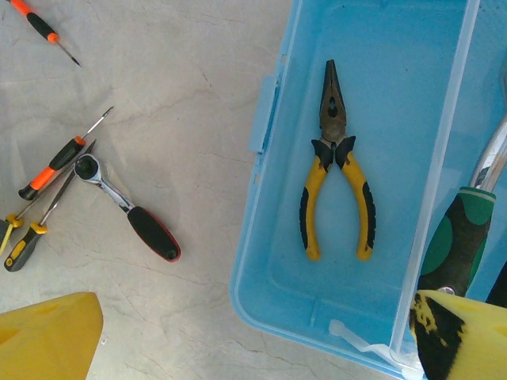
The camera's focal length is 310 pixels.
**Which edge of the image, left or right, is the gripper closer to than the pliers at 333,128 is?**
left

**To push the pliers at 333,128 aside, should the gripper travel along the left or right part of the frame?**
right

